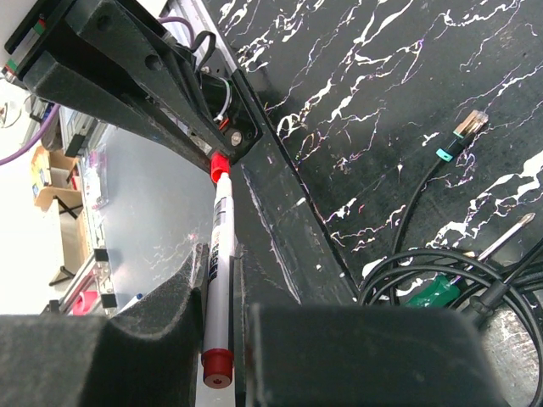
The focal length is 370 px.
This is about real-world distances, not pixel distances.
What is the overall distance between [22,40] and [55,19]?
20mm

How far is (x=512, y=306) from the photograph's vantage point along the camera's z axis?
26.8cm

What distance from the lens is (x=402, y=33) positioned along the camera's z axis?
14.24 inches

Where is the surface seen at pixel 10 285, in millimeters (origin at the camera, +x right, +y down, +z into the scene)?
(-1723, 542, 2279)

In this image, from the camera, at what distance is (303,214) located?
0.42 meters

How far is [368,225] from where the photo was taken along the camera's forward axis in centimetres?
36.3

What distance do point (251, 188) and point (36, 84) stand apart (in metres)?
0.33

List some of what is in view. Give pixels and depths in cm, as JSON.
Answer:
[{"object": "white marker", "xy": [222, 222], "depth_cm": 16.9}]

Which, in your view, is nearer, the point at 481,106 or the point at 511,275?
the point at 511,275

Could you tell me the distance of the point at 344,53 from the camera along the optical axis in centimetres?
40.6

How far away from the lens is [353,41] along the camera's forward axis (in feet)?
1.31

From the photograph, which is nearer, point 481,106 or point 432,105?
point 481,106

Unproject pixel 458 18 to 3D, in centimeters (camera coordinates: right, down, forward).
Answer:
(16.0, -15.9, 32.8)

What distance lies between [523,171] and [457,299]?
10.6 cm

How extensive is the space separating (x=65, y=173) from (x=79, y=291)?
200.1cm

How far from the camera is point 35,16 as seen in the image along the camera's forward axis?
0.537ft

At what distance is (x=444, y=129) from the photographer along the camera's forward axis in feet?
1.07

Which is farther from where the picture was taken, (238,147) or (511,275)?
(238,147)
